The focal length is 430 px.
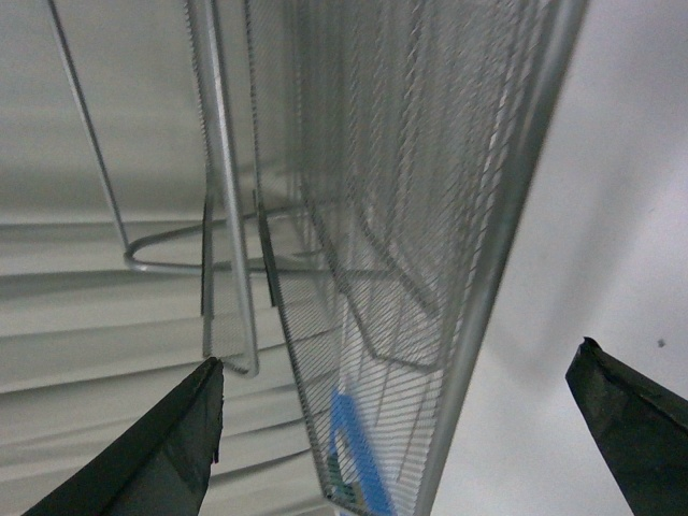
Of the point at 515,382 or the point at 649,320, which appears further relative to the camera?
the point at 515,382

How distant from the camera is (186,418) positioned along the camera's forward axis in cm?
7.9

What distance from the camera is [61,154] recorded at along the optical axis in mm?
456

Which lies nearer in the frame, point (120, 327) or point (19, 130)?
point (19, 130)

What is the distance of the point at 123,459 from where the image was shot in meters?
0.068

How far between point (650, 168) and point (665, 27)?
0.161 feet

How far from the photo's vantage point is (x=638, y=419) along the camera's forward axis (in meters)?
0.080

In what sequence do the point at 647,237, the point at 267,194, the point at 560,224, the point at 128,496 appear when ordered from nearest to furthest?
the point at 128,496
the point at 647,237
the point at 560,224
the point at 267,194

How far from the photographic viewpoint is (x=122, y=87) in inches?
17.34

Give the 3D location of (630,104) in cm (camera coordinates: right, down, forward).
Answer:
(11.3, -6.3, 16.8)

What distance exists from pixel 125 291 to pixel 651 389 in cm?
59.0

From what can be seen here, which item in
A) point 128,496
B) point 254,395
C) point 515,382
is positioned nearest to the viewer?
point 128,496

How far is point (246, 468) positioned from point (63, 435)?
35.8 centimetres

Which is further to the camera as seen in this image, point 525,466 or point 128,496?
point 525,466

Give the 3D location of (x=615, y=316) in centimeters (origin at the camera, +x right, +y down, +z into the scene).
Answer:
(11.9, 2.4, 18.7)

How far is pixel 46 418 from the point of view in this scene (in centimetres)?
62.1

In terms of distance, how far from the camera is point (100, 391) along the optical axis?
2.091ft

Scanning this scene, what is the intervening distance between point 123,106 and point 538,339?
45.3 cm

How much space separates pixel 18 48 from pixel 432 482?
0.502m

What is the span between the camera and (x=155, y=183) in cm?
49.7

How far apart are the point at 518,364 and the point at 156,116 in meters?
0.432

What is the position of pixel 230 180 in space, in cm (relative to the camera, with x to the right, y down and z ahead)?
(-5.1, -3.7, 19.2)

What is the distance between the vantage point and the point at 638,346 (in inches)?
7.02
